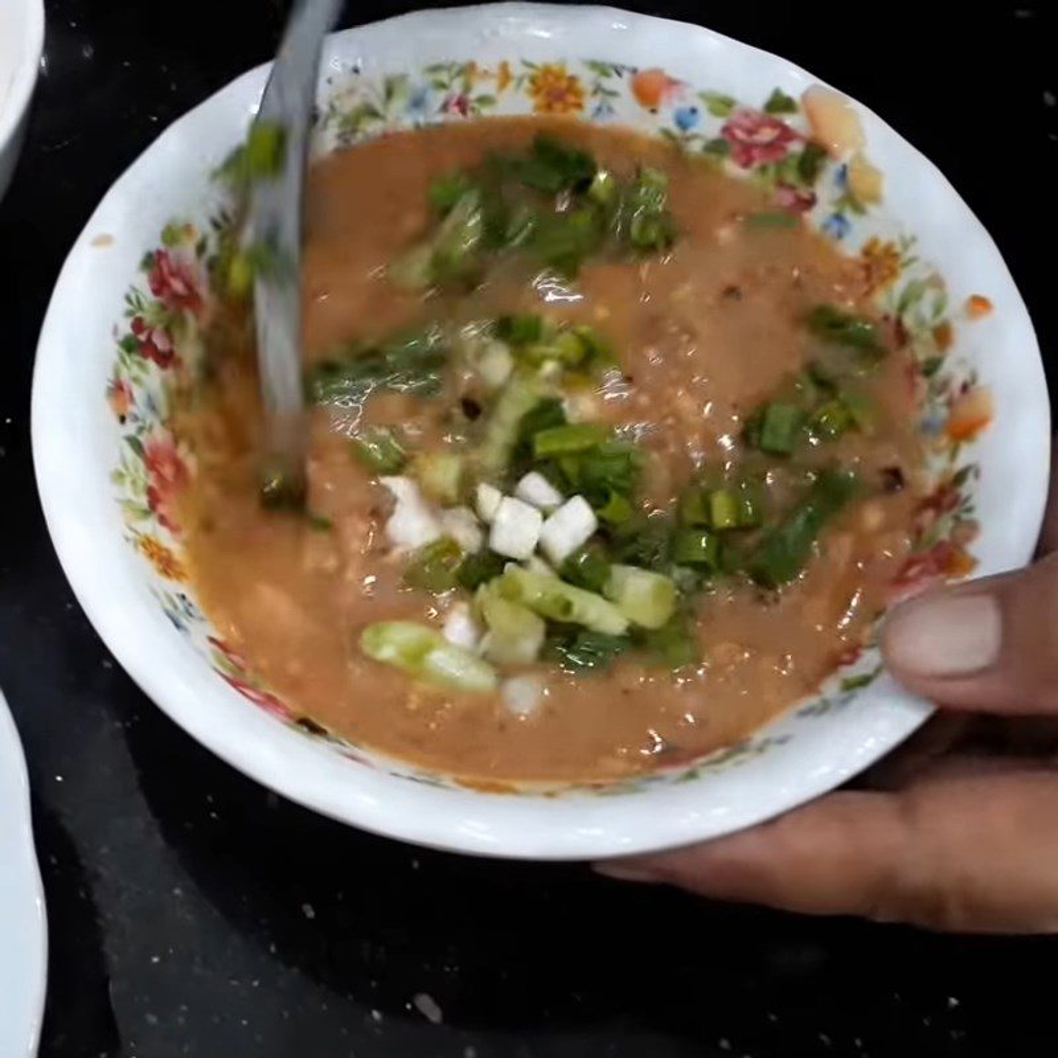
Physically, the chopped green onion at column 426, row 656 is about 2.1 cm in length.
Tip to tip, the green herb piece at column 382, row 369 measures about 2.2 cm.
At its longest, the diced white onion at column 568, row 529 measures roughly 1.0 cm.
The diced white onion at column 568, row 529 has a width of 0.7 cm.
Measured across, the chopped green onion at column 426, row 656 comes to 0.7 cm.
